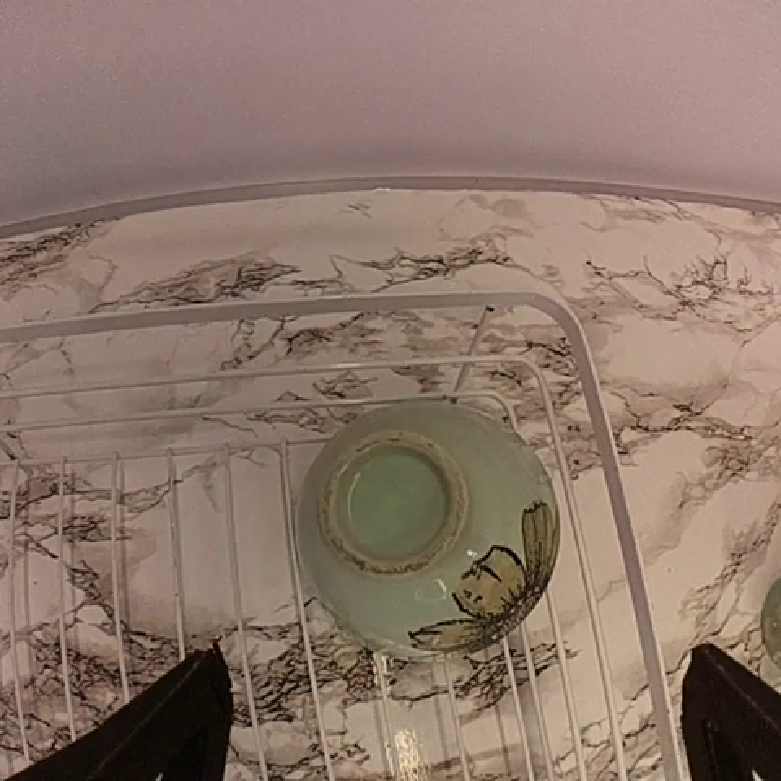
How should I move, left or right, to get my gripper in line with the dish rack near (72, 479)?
To line up with the dish rack near (72, 479), the gripper must shift left.

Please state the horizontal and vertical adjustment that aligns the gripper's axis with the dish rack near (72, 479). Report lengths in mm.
To center the dish rack near (72, 479) on the tool axis, the gripper moves 206 millimeters to the left and 55 millimeters down.

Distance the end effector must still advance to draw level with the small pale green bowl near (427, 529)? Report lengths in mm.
The forward distance from the fingertips along the approach axis to the small pale green bowl near (427, 529) is 90 millimeters.

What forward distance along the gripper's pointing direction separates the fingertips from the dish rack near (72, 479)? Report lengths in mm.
Depth-wise, along the approach, the dish rack near (72, 479) lies in front of the fingers by 145 millimeters.

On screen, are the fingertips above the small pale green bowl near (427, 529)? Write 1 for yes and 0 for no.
0.

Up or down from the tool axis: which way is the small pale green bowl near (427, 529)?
In the tool frame, the vertical direction toward the small pale green bowl near (427, 529) is down.

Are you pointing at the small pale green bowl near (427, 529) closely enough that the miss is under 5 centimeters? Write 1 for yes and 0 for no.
1

